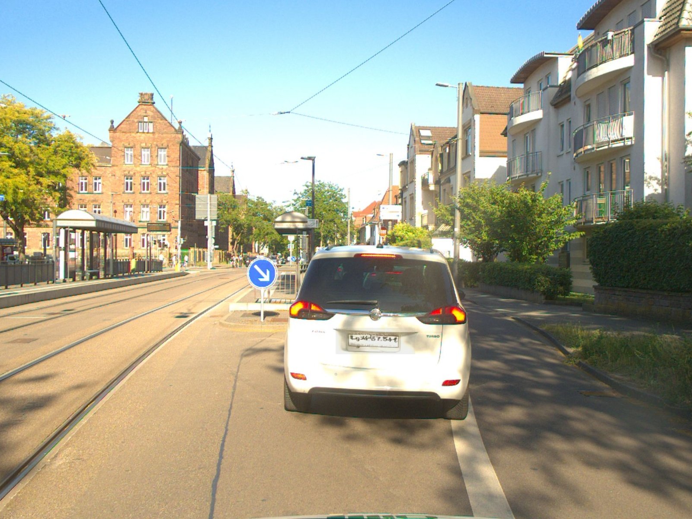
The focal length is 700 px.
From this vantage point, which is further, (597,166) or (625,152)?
(597,166)

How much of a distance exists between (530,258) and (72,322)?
1932 cm

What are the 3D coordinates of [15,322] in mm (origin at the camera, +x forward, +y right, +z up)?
(16006, -7570, -1382)

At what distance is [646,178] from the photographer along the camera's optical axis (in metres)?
24.9

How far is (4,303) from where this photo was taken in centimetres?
1978

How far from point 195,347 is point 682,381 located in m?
7.34

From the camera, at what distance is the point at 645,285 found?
1677cm

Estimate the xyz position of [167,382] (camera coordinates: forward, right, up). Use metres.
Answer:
(8.54, -2.18, -1.43)

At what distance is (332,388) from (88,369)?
4.73 meters

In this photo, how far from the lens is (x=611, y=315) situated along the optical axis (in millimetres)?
17359

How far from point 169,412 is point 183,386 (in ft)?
4.43

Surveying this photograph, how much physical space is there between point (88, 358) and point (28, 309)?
10.6 m

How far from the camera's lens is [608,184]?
2794cm

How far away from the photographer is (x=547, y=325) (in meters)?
15.5

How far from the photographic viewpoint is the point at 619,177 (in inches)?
1063

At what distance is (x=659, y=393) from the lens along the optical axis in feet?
26.2

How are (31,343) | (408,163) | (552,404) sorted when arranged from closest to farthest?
(552,404) < (31,343) < (408,163)

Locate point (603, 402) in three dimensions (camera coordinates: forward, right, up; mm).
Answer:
(7837, 2882, -1528)

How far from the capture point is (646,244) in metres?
16.3

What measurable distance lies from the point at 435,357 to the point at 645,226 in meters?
12.2

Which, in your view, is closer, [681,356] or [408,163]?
[681,356]

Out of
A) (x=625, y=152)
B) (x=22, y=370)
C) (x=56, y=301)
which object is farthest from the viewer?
(x=625, y=152)

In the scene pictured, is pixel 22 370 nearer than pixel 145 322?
Yes
